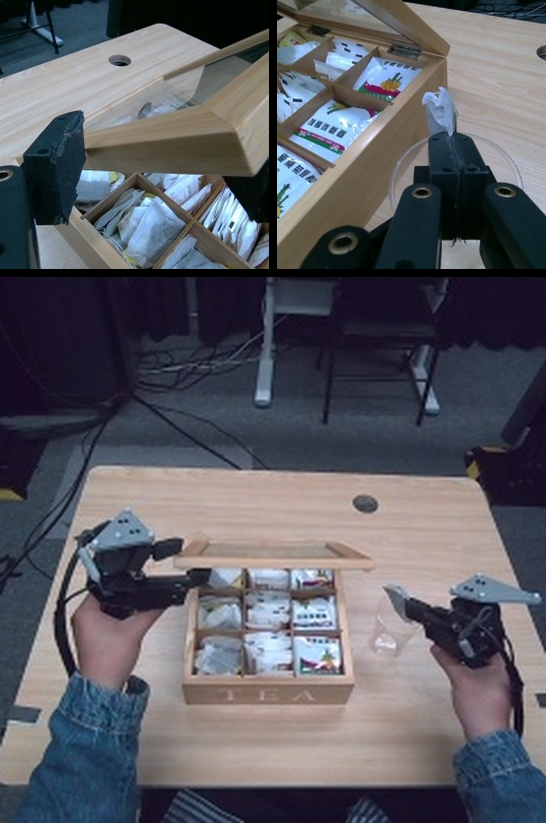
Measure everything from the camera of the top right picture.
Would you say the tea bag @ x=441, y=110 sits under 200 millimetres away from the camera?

Yep.

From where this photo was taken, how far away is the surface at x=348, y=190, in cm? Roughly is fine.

I'd estimate 18 centimetres.

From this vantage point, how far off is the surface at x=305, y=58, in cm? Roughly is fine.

28 centimetres from the camera.

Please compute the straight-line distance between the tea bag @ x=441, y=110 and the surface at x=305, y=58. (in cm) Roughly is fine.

Looks like 22 centimetres.

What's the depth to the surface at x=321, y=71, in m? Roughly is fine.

About 0.27 metres from the camera.

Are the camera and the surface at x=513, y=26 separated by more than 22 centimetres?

Yep.

